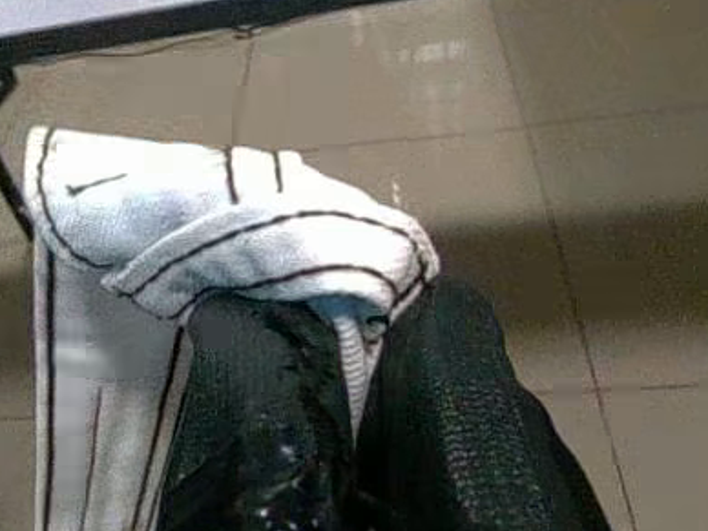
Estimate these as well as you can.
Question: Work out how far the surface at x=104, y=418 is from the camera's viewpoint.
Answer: about 11.4 cm

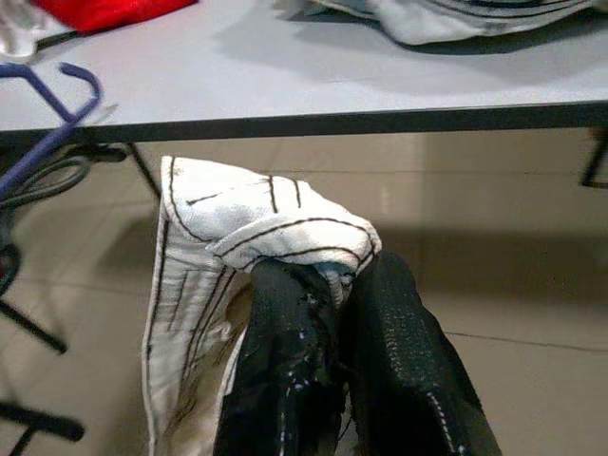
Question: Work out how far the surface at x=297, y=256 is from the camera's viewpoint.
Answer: about 7.7 cm

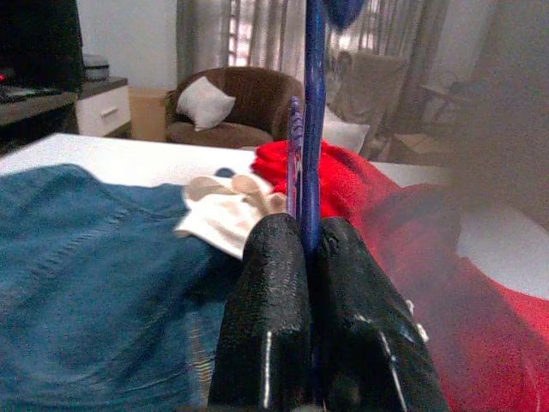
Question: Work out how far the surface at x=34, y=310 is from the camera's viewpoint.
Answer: about 19.6 cm

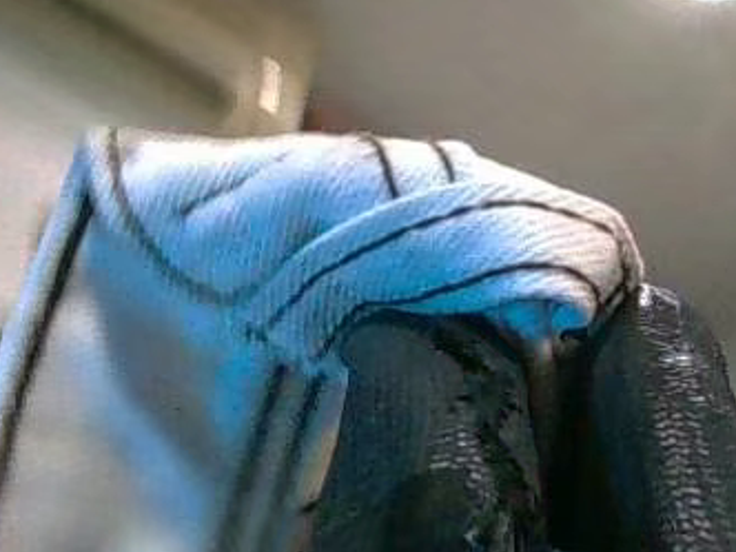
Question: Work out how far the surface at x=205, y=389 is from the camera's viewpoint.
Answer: about 11.2 cm

